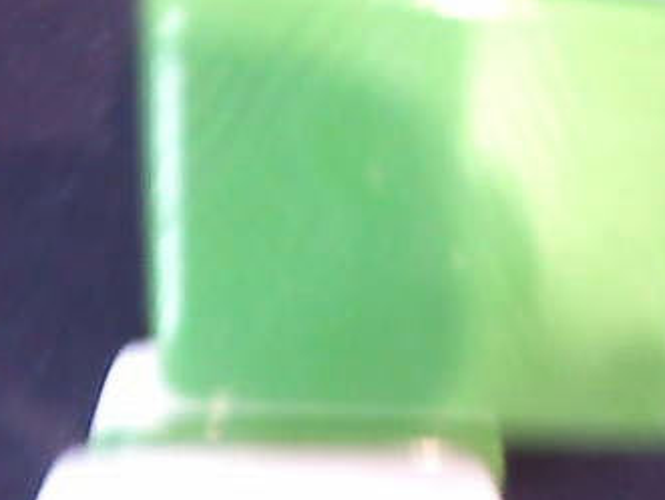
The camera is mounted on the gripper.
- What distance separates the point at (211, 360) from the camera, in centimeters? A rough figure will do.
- 7 centimeters
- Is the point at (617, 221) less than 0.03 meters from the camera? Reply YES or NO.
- NO
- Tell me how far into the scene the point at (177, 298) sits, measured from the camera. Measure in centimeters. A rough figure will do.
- 7 centimeters
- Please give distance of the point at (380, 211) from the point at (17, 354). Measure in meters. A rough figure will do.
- 0.07 meters
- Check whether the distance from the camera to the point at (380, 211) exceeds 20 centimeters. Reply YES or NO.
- NO
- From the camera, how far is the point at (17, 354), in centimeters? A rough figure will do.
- 11 centimeters
